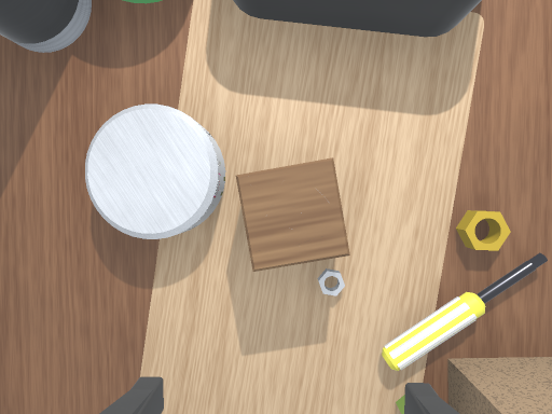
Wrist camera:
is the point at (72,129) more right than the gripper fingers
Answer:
No.
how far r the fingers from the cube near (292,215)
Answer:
9.4 cm.
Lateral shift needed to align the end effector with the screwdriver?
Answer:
11.0 cm to the right.
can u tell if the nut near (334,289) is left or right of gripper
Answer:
Right.
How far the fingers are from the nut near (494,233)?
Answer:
19.1 cm.
